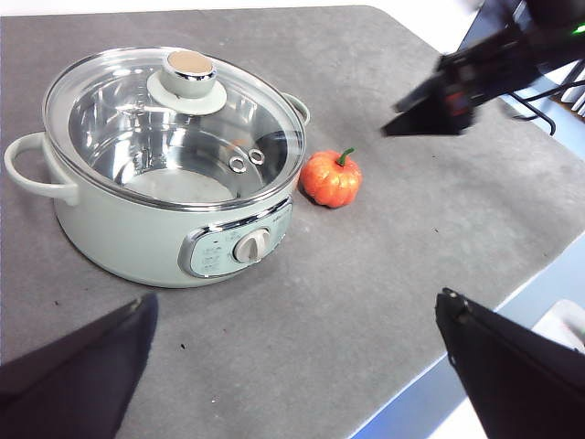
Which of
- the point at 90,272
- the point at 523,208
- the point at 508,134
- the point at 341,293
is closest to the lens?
the point at 90,272

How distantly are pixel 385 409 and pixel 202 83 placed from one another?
1.155 feet

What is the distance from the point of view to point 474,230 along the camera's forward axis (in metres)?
0.633

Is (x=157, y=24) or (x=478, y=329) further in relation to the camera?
(x=157, y=24)

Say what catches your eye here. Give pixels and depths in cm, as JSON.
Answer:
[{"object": "pot", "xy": [169, 175], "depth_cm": 51.7}]

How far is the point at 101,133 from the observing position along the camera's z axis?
0.421 m

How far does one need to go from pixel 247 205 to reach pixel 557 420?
0.296 m

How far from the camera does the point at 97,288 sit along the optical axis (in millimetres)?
413

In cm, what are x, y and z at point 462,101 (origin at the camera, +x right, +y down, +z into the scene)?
(17.3, -12.6, 44.2)

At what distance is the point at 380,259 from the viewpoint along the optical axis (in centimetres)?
54.4

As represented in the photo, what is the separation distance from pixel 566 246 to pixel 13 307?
74.9cm

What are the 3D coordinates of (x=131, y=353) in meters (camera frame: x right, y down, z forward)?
(-0.045, 0.036, 0.111)

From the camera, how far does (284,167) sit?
413 millimetres

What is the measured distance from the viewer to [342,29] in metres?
0.992

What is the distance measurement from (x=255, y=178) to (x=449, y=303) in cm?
38.3

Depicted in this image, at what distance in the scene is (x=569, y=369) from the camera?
0.083m

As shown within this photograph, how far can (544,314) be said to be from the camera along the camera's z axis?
0.556m

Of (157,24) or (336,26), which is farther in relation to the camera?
(336,26)
